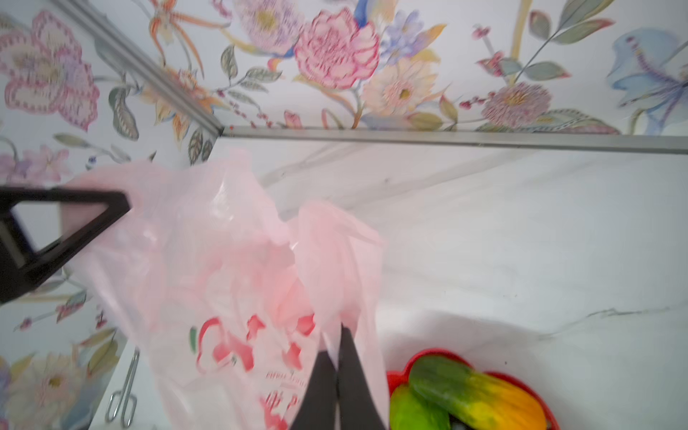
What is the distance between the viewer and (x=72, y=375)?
1.683 ft

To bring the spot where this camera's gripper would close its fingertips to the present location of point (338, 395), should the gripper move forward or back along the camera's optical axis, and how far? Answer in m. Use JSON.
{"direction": "back", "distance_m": 0.026}

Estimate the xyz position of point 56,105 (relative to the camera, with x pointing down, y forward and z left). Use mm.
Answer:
(-173, 439, 514)

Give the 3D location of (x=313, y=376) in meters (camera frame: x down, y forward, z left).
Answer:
(0.048, 0.073, 0.007)

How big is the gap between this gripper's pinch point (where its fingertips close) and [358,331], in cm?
0.9

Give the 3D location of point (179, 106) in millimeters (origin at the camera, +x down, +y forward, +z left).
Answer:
(-243, 628, 409)

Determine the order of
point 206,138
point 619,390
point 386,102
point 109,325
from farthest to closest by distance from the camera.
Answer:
1. point 206,138
2. point 109,325
3. point 386,102
4. point 619,390

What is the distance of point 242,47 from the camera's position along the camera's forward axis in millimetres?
452

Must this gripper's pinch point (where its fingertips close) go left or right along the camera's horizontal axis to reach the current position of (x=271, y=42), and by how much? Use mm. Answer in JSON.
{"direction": "left", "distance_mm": 115}

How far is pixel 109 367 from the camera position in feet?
1.837

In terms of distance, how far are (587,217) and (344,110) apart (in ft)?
1.423

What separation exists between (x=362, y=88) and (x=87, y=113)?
54.8 centimetres

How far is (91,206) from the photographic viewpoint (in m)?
0.185

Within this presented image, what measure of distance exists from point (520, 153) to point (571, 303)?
0.217 m

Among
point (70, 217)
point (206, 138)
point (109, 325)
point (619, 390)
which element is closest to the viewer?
point (70, 217)

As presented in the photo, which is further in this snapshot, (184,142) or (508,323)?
(184,142)

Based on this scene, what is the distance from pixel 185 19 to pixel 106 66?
213 millimetres

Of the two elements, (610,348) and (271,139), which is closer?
(610,348)

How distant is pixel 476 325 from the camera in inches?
13.30

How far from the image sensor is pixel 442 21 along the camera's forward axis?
1.063ft

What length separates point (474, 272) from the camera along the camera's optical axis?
0.360 metres

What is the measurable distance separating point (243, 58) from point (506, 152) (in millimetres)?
510

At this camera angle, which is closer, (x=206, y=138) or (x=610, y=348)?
(x=610, y=348)

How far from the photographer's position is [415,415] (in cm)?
27.4

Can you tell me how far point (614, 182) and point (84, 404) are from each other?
106.5 cm

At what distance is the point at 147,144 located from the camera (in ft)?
1.890

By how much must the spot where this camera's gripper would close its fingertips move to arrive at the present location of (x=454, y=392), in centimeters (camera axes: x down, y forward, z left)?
(13.5, 16.2, -12.6)
